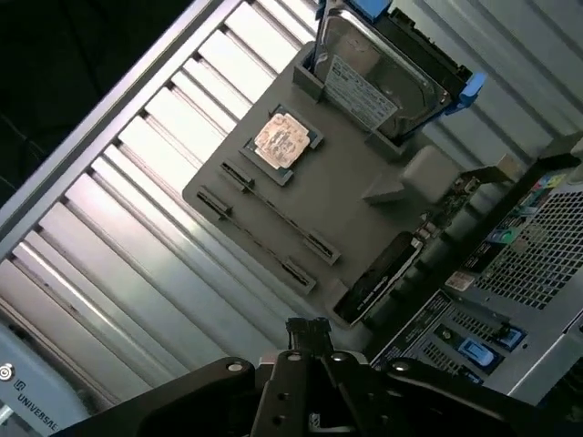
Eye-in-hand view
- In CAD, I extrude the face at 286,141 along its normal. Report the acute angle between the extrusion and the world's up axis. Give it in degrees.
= 1
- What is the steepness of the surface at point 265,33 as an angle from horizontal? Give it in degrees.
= 0
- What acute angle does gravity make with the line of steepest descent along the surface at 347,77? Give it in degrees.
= 1
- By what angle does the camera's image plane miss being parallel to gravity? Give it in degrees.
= 89
